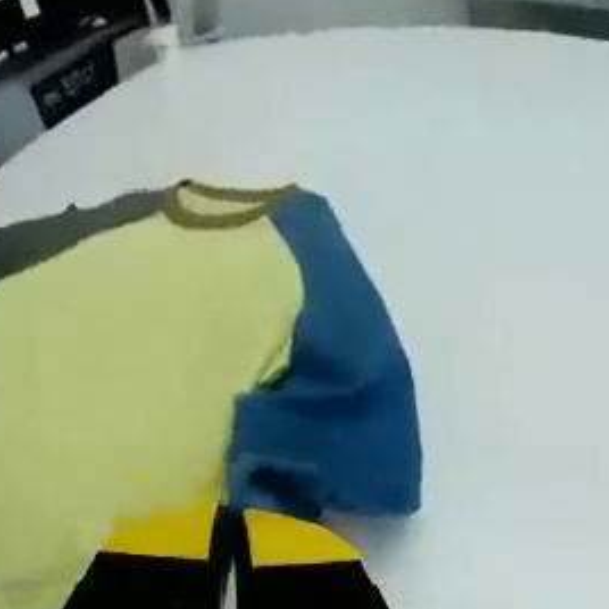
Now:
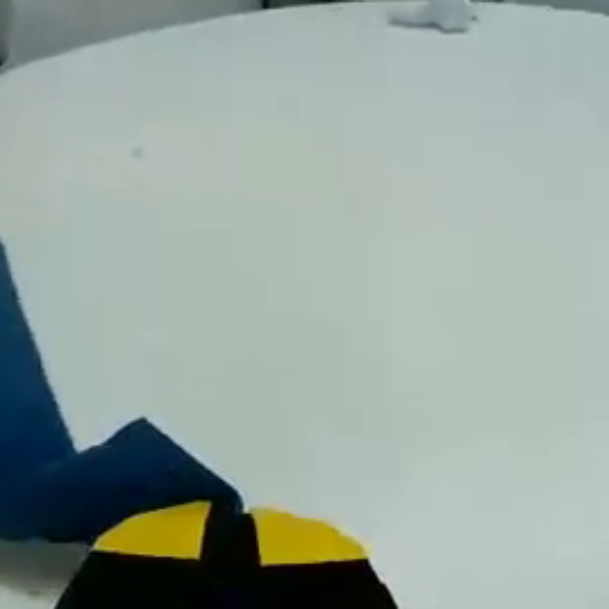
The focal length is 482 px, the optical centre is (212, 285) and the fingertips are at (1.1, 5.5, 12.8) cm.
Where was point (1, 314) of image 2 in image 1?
[342, 269]
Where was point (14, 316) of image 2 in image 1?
[357, 273]
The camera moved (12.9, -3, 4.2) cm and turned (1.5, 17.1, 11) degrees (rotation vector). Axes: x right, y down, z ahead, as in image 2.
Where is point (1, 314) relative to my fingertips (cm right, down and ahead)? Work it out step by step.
Same point in image 1: (342, 269)
Lens distortion: too large to triangulate
Depth by eye ≈ 29.4 cm
Right of the camera ≈ -13.9 cm
Down from the camera ≈ 1.9 cm
Offset = (right, down, depth) − fingertips = (-13.9, 1.9, 29.4) − (1.1, 5.5, 12.8) = (-15.0, -3.6, 16.6) cm
If I closed now, would that point be between the fingertips? no
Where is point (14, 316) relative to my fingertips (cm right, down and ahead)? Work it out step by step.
Same point in image 1: (357, 273)
Lens distortion: too large to triangulate
Depth by eye ≈ 29.0 cm
Right of the camera ≈ -12.7 cm
Down from the camera ≈ 2.0 cm
Offset = (right, down, depth) − fingertips = (-12.7, 2.0, 29.0) − (1.1, 5.5, 12.8) = (-13.8, -3.5, 16.2) cm
If I closed now, would that point be between the fingertips? no
